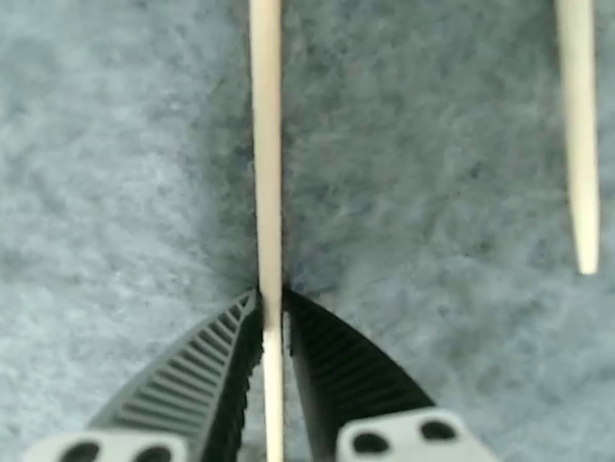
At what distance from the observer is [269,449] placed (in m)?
0.182

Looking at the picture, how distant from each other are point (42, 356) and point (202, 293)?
0.064 metres

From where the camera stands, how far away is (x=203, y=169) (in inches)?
4.66

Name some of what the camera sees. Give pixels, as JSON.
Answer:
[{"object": "chopstick", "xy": [266, 144]}]

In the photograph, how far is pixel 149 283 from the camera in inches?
5.45

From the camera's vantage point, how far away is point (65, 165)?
0.117 meters

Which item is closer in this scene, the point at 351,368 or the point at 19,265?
the point at 351,368

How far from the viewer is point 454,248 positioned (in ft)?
0.438

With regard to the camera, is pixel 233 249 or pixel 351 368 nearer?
pixel 351 368

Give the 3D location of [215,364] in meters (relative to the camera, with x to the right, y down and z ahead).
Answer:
(-0.018, 0.030, 0.096)

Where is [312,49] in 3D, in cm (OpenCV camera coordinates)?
(0.4, -4.1, 10.4)

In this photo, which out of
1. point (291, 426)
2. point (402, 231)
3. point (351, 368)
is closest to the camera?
point (351, 368)

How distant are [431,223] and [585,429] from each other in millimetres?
130

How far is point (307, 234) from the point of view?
0.427ft

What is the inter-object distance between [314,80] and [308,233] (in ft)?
0.144

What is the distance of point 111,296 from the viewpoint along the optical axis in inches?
5.54

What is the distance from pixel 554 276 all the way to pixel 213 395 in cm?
11.3

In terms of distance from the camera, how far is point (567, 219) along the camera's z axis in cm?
12.9
